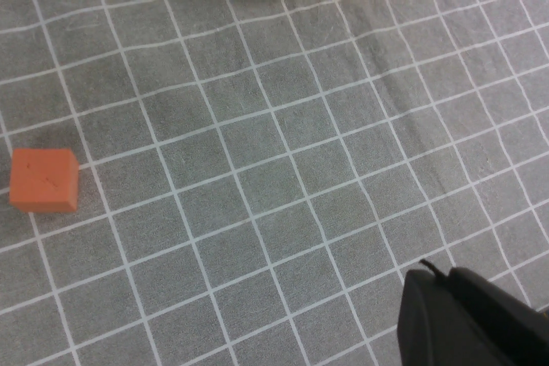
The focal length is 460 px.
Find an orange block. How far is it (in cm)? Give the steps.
Location: (43, 180)
Opposite edges: (44, 148), (44, 212)
Size in pixels = 212 - 148 = 64 px
Actual size: about 4.3 cm
Distance from the camera = focal length * actual size / size in pixels = 460 * 4.3 / 64 = 30.9 cm
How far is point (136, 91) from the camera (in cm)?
35.8
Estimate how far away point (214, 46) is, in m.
0.385
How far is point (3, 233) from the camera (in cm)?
30.8
